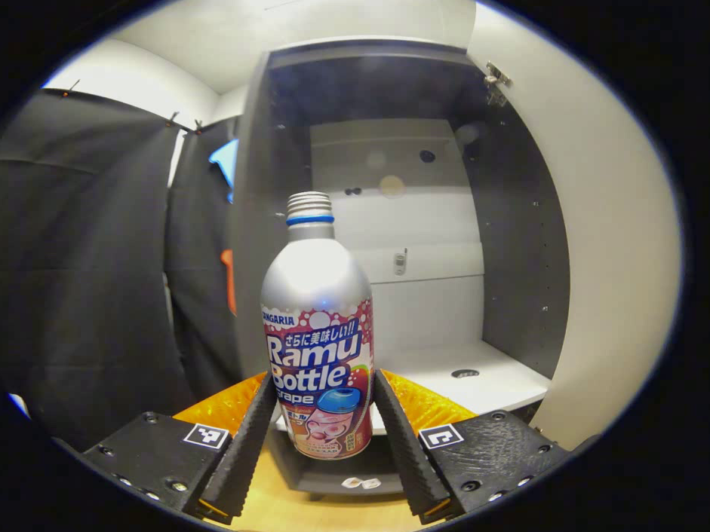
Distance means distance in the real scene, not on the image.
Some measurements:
What is the distance between the spot at pixel (484, 298) and the spot at pixel (151, 335), measured point to point? Reply in plain English. The spot at pixel (484, 298) and the spot at pixel (151, 335) are 99.3 cm apart.
What is the distance between the spot at pixel (225, 105) and the spot at pixel (182, 341), measured point to point? Reply in plain English. The spot at pixel (225, 105) and the spot at pixel (182, 341) are 188.1 cm apart.
What is the distance between the spot at pixel (210, 433) and the spot at pixel (153, 340), measured point to point? Reply in plain English. The spot at pixel (210, 433) and the spot at pixel (153, 340) are 85.5 cm apart.
Need depth of the spot at pixel (484, 298) from the camera. Reply in plain English. The depth at the spot at pixel (484, 298) is 44.8 cm.
